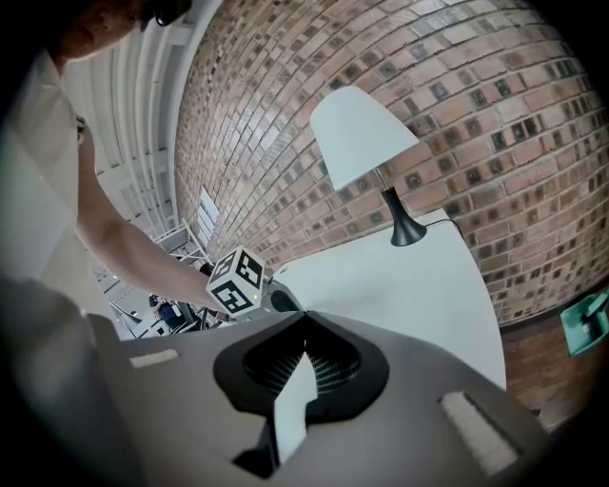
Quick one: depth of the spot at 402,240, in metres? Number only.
0.312
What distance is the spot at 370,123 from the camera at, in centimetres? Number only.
19.1
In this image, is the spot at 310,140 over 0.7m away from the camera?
No
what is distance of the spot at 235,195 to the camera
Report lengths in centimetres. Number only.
83.0
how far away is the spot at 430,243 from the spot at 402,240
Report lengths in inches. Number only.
2.8
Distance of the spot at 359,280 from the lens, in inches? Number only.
12.2
